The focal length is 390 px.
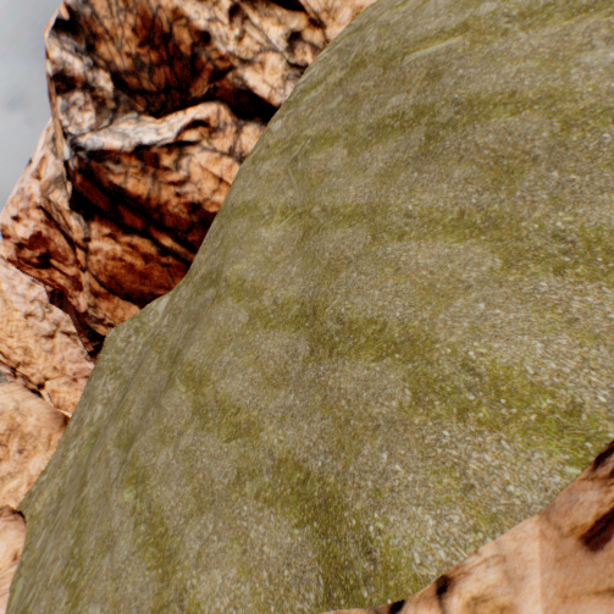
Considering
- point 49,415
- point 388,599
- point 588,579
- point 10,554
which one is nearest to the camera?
point 588,579

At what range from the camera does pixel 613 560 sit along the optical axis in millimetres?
3075

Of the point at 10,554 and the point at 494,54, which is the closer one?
the point at 494,54

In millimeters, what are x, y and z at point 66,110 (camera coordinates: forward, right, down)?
(22362, -13118, -10648)

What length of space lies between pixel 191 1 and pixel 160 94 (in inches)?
178

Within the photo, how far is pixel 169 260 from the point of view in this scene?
79.4ft

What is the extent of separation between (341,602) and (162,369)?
37.3ft

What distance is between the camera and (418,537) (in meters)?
4.82

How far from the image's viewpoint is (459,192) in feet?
28.3

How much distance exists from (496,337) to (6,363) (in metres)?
79.2

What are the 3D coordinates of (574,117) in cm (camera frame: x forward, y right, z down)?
(773, 517, -362)

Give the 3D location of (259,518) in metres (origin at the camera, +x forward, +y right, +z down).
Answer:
(7.04, -0.88, 3.95)

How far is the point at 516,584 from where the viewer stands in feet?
12.2

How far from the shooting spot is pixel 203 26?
61.4ft

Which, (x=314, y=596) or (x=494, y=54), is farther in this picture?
(x=494, y=54)

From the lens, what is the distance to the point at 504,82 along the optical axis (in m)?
9.39

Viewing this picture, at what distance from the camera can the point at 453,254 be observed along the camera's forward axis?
25.5 feet

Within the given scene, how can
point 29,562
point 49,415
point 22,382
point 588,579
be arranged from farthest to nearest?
point 22,382
point 49,415
point 29,562
point 588,579

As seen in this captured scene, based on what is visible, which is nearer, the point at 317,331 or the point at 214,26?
the point at 317,331

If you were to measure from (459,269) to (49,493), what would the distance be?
26.8 m

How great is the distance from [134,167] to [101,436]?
13667mm

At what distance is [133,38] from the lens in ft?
66.4

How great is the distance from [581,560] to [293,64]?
70.5 feet
